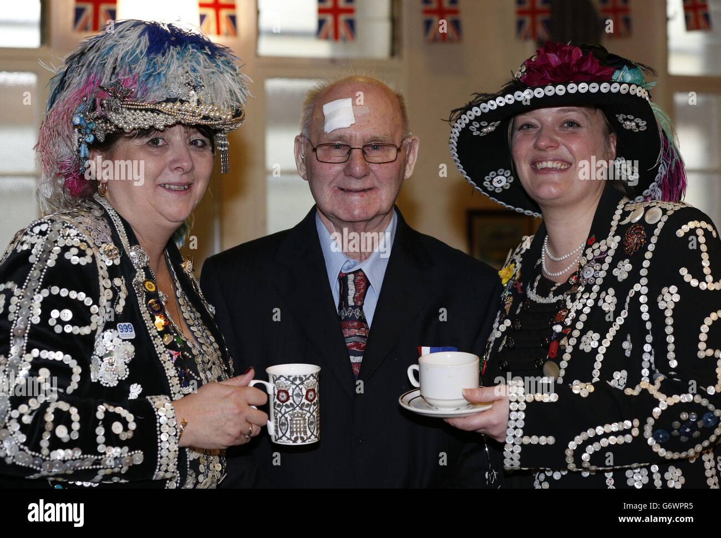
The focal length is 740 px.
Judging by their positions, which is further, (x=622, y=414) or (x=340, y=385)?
(x=340, y=385)

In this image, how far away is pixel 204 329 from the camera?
2.21 metres

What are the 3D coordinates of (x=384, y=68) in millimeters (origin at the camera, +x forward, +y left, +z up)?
(5633, -179, 1519)

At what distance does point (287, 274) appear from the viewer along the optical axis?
248cm

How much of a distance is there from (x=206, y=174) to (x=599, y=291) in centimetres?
118

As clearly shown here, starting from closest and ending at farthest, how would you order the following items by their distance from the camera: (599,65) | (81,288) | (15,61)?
1. (81,288)
2. (599,65)
3. (15,61)

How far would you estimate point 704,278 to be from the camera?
1850 mm

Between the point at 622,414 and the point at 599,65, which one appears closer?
the point at 622,414

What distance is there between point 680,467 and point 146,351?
145 cm

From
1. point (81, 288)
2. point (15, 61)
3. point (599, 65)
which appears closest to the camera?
point (81, 288)

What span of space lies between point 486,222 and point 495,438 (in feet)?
12.6

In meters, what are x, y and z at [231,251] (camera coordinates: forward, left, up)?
(2.62, 0.45, 0.06)

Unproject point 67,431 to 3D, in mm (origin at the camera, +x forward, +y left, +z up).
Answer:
(1651, 650, -362)

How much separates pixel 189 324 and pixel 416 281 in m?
0.76

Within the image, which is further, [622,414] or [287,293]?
[287,293]

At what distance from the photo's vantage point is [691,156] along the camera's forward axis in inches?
239

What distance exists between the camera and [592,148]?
2.31m

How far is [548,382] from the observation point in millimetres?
1995

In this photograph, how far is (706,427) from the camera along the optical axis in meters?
1.84

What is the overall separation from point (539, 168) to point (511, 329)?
0.50 metres

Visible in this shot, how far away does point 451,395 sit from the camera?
1.85 metres

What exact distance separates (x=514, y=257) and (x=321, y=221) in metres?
0.70

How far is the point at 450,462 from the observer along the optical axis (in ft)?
7.91
